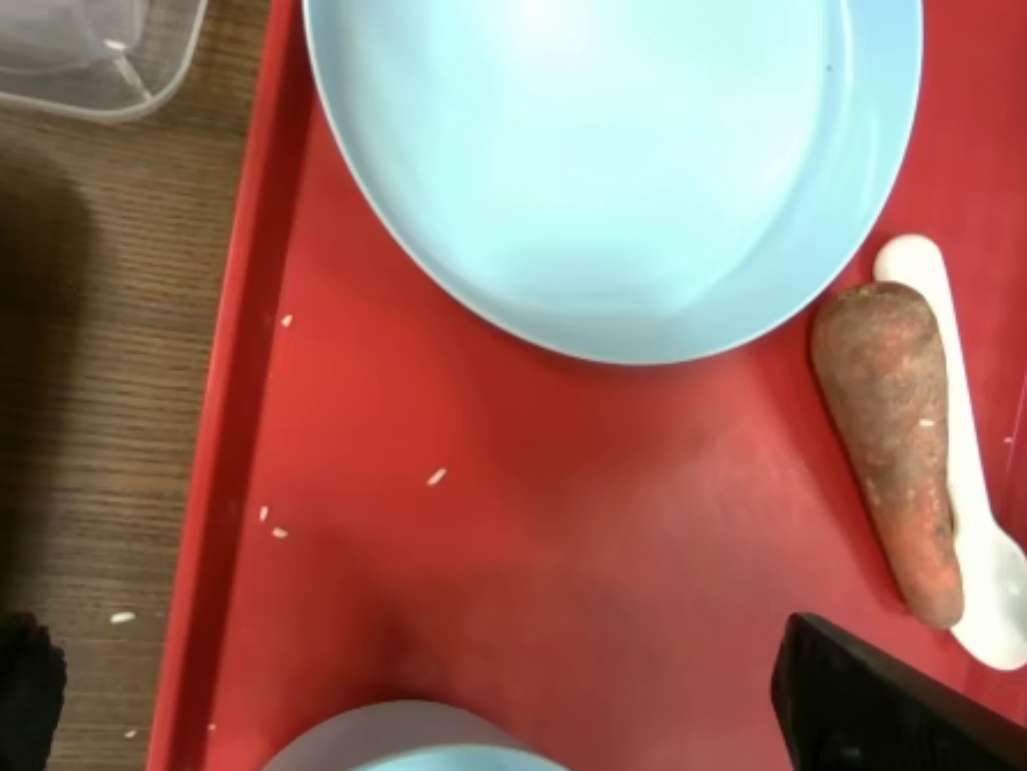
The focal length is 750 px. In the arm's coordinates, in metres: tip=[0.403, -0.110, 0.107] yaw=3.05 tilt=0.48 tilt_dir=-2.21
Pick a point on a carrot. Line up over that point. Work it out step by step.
Carrot: pixel (873, 332)
Going straight down, the gripper lands at: (306, 491)
Error right in the picture: about 0.160 m
Error up in the picture: about 0.045 m
Picture right, in the arm's axes = (cos(yaw), sin(yaw)) = (cos(3.05), sin(3.05)) = (-0.996, 0.091)
Picture up, in the arm's axes = (-sin(yaw), cos(yaw)) = (-0.091, -0.996)
Move = error right * picture right + error up * picture up = 0.160 * (-0.996, 0.091) + 0.045 * (-0.091, -0.996) = (-0.163, -0.030) m
Target = tip + move = (0.403, -0.110) + (-0.163, -0.030) = (0.240, -0.140) m
Length of the move = sqrt((-0.163)^2 + (-0.030)^2) = 0.166 m
Lined up before the move (within 0.02 m)? 0.166 >= 0.02, so no
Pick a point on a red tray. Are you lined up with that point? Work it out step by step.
Red tray: pixel (563, 592)
Going straight down, the gripper lands at: (306, 491)
Error right in the picture: about 0.079 m
Error up in the picture: about -0.035 m
Picture right, in the arm's axes = (cos(yaw), sin(yaw)) = (cos(3.05), sin(3.05)) = (-0.996, 0.091)
Picture up, in the arm's axes = (-sin(yaw), cos(yaw)) = (-0.091, -0.996)
Move = error right * picture right + error up * picture up = 0.079 * (-0.996, 0.091) + (-0.035) * (-0.091, -0.996) = (-0.075, 0.042) m
Target = tip + move = (0.403, -0.110) + (-0.075, 0.042) = (0.328, -0.068) m
Length of the move = sqrt((-0.075)^2 + 0.042^2) = 0.086 m
Lined up (within 0.02 m)? 0.086 >= 0.02, so no
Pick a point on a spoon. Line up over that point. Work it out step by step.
Spoon: pixel (998, 627)
Going straight down, the gripper lands at: (306, 491)
Error right in the picture: about 0.241 m
Error up in the picture: about -0.056 m
Picture right, in the arm's axes = (cos(yaw), sin(yaw)) = (cos(3.05), sin(3.05)) = (-0.996, 0.091)
Picture up, in the arm's axes = (-sin(yaw), cos(yaw)) = (-0.091, -0.996)
Move = error right * picture right + error up * picture up = 0.241 * (-0.996, 0.091) + (-0.056) * (-0.091, -0.996) = (-0.235, 0.078) m
Target = tip + move = (0.403, -0.110) + (-0.235, 0.078) = (0.168, -0.032) m
Length of the move = sqrt((-0.235)^2 + 0.078^2) = 0.248 m
Lined up before the move (within 0.02 m)? 0.248 >= 0.02, so no
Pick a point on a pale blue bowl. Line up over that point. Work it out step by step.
Pale blue bowl: pixel (625, 132)
Going straight down, the gripper lands at: (306, 491)
Error right in the picture: about 0.093 m
Error up in the picture: about 0.103 m
Picture right, in the arm's axes = (cos(yaw), sin(yaw)) = (cos(3.05), sin(3.05)) = (-0.996, 0.091)
Picture up, in the arm's axes = (-sin(yaw), cos(yaw)) = (-0.091, -0.996)
Move = error right * picture right + error up * picture up = 0.093 * (-0.996, 0.091) + 0.103 * (-0.091, -0.996) = (-0.102, -0.094) m
Target = tip + move = (0.403, -0.110) + (-0.102, -0.094) = (0.301, -0.204) m
Length of the move = sqrt((-0.102)^2 + (-0.094)^2) = 0.139 m
Lined up before the move (within 0.02 m)? 0.139 >= 0.02, so no
